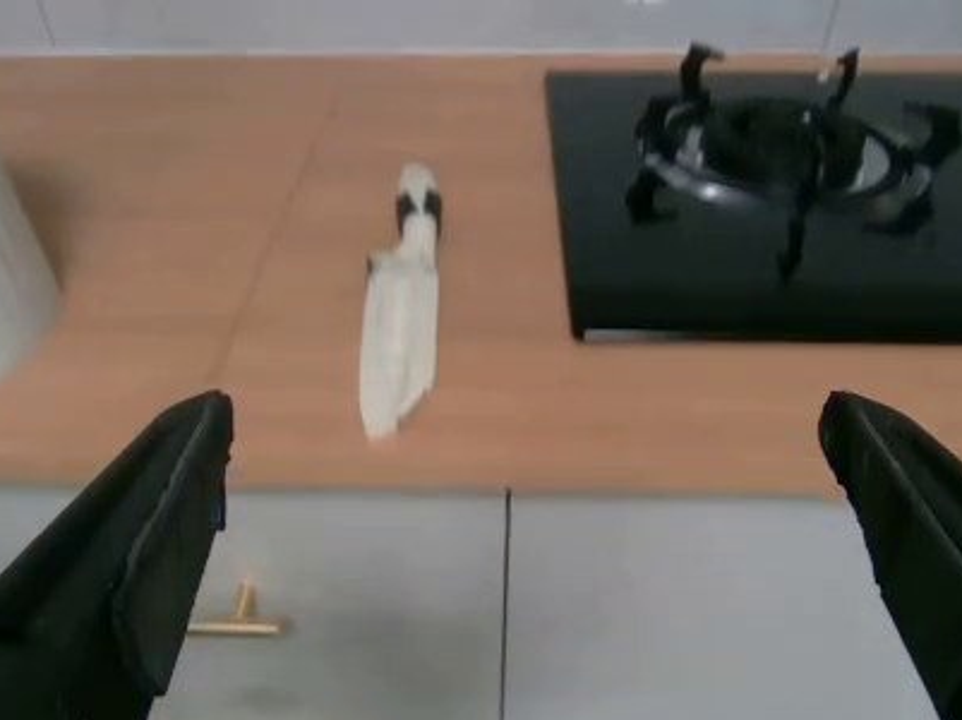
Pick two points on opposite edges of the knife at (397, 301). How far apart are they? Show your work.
Physical span ≈ 4.2 cm
Edge pixels: (365, 301), (440, 303)
Span in pixels = sqrt((440 - 365)^2 + (303 - 301)^2) = 75 px
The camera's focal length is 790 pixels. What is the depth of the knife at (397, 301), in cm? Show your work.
Distance = focal length * physical span / span in pixels = 790 * 4.2 / 75 = 44.2 cm
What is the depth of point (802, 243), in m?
0.500
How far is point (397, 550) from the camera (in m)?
0.418
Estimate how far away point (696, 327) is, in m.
0.436
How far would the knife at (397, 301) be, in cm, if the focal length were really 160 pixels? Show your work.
Distance = focal length * physical span / span in pixels = 160 * 4.2 / 75 = 9.0 cm
